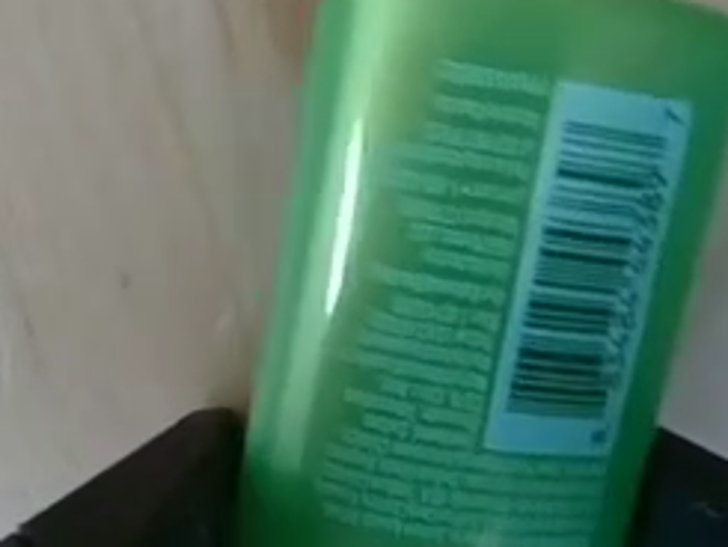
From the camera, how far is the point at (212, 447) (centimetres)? Estimated at 9.6 centimetres.
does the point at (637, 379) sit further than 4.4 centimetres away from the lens Yep
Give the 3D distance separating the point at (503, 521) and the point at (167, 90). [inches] Around 2.1 inches, point to point.
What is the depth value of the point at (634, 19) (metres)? Somewhere near 0.078 metres.
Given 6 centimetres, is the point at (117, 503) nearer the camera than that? Nope
